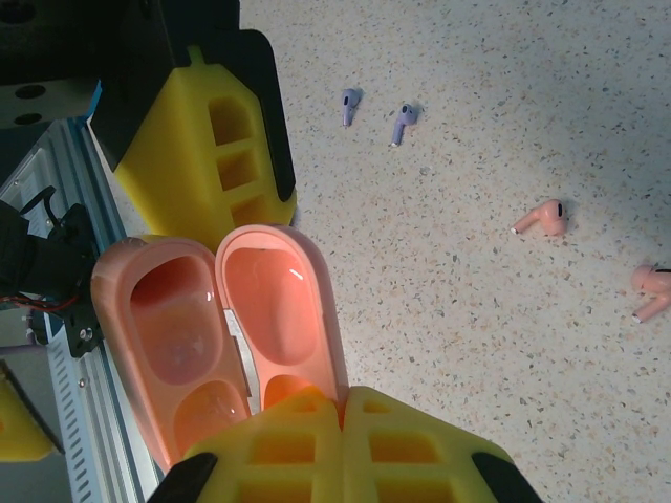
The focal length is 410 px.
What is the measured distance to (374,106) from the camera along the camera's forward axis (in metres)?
0.347

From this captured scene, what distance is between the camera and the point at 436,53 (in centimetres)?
33.1

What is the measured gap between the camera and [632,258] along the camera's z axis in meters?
0.231

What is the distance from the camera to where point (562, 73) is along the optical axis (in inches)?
10.92

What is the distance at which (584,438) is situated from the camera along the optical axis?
8.64 inches

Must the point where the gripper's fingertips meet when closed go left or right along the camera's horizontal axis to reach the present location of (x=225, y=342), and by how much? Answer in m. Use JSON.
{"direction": "left", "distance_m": 0.029}

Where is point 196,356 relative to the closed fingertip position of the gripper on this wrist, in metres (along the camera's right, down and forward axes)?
(-0.036, -0.010, 0.008)

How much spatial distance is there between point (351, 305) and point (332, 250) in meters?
0.048

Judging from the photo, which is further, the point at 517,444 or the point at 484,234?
the point at 484,234

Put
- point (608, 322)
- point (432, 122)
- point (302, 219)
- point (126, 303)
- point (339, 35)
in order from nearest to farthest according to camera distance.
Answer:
point (126, 303) → point (608, 322) → point (432, 122) → point (302, 219) → point (339, 35)

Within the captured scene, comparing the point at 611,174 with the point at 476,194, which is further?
the point at 476,194

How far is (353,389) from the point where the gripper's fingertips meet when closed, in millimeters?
9

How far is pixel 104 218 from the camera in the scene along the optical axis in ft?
1.638

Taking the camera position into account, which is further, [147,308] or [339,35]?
[339,35]

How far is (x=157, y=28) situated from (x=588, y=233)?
25.0 centimetres

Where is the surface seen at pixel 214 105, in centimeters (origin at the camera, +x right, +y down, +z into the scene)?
(-2.8, -3.4, 9.2)

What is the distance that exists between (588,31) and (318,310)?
31.2cm

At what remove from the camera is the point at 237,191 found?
0.318 feet

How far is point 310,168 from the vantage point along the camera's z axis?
363mm

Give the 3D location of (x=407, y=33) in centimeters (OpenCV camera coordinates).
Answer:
(6.1, -19.2, 35.1)

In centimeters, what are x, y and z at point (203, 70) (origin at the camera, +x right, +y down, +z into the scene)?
(-2.9, -4.0, 8.8)

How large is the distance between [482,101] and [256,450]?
0.985 ft

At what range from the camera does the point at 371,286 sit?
0.304m

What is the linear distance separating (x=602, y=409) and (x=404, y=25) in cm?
32.6

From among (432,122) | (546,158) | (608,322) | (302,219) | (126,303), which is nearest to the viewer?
(126,303)

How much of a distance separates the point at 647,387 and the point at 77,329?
0.509 metres

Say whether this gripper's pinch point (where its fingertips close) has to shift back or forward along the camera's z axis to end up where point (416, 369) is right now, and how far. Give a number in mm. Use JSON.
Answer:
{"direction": "forward", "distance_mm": 179}
